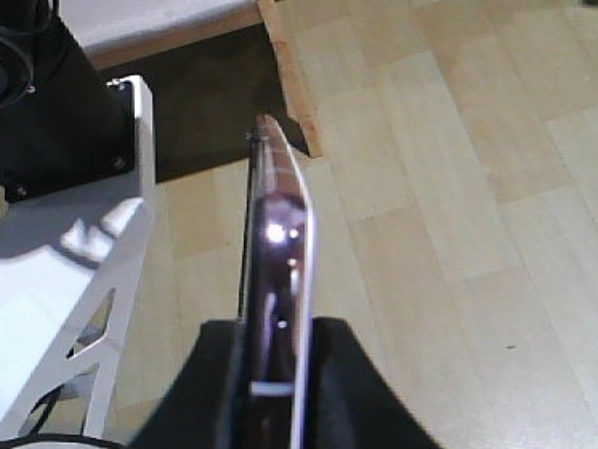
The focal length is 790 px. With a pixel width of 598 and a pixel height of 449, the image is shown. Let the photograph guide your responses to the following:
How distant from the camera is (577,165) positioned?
1.313 meters

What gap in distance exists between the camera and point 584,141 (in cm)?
133.3

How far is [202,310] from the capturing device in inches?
51.86

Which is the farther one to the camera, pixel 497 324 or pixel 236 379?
pixel 497 324

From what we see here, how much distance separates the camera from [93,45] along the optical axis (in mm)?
1148

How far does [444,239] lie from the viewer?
4.241 ft

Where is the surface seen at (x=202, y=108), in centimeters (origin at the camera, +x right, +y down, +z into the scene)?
(-19.2, -23.2, 156.4)

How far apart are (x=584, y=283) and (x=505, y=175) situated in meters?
0.224

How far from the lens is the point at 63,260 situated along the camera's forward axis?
0.510 m

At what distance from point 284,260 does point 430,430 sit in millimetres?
1080

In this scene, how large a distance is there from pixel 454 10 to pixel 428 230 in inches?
19.59

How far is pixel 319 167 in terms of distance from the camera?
1426mm

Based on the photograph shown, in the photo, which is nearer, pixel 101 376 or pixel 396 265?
pixel 101 376

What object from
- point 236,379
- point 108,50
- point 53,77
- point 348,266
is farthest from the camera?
point 348,266

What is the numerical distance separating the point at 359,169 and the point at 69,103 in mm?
976

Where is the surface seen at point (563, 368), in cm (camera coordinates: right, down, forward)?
(37.1, 20.1, 114.8)

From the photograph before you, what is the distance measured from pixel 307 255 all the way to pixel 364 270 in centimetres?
119.3

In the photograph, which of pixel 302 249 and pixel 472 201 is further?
pixel 472 201

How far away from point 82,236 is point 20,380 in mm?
96

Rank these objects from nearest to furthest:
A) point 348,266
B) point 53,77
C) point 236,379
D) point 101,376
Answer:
point 236,379
point 53,77
point 101,376
point 348,266

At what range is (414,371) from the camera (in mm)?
1191

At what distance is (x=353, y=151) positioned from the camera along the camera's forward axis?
1.427 metres

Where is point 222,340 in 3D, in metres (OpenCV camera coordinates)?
(-0.010, 0.016, 0.107)
